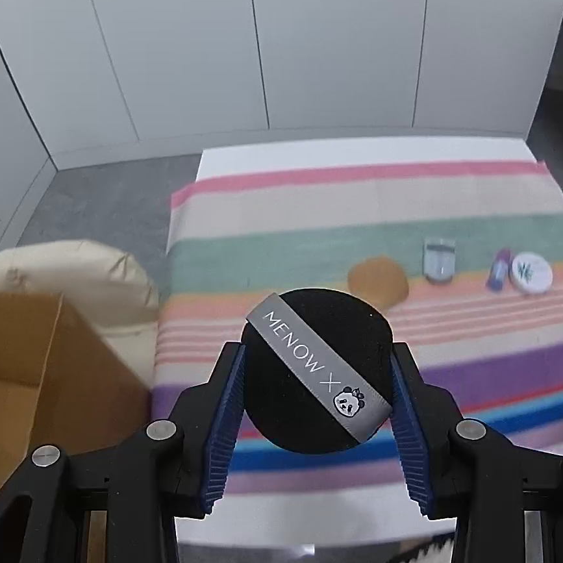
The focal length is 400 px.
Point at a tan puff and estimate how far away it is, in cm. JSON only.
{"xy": [378, 278], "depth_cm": 43.4}
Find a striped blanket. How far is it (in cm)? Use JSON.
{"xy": [445, 205], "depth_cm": 51.4}
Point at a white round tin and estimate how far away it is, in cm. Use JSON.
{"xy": [531, 271], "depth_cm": 42.3}
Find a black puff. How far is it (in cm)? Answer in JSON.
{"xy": [309, 367], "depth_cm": 11.1}
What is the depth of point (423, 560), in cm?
22.3
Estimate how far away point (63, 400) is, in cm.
22.2
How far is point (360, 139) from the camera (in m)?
0.605
